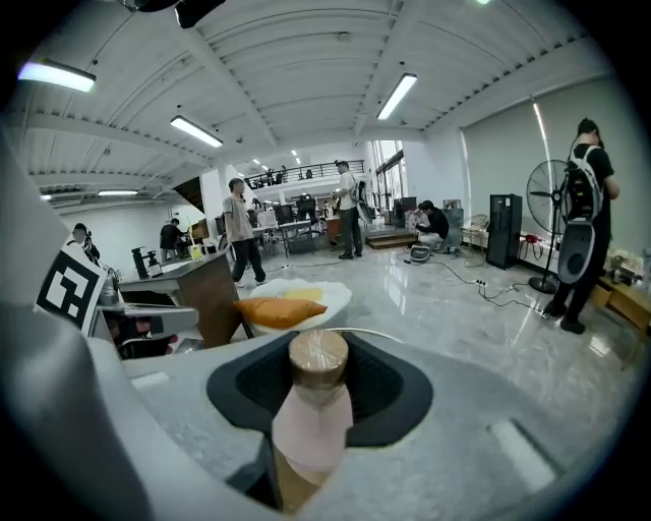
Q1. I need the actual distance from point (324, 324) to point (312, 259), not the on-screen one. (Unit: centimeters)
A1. 228 cm.

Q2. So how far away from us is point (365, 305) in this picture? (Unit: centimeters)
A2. 142 cm.

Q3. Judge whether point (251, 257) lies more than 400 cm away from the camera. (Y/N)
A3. N.

